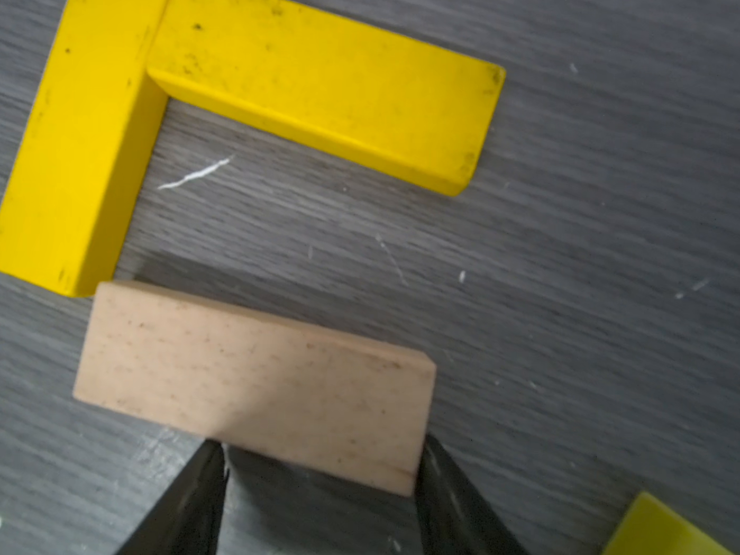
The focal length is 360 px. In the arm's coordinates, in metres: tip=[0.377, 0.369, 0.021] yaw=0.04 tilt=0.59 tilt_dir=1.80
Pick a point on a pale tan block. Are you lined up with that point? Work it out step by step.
Pale tan block: pixel (254, 379)
Going straight down, the gripper lands at: (329, 451)
Error right in the picture ≈ -0.017 m
Error up in the picture ≈ 0.020 m
Picture right, in the arm's axes = (cos(yaw), sin(yaw)) = (cos(0.04), sin(0.04)) = (0.999, 0.040)
Picture up, in the arm's axes = (-sin(yaw), cos(yaw)) = (-0.040, 0.999)
Move = error right × picture right + error up × picture up = -0.017 × (0.999, 0.040) + 0.020 × (-0.040, 0.999) = (-0.018, 0.019) m
New position = tip + move = (0.377, 0.369) + (-0.018, 0.019) = (0.359, 0.388) m
Distance to move = √((-0.018)² + 0.019²) = 0.026 m
Lined up (within 0.02 m)? 0.026 ≥ 0.02, so no
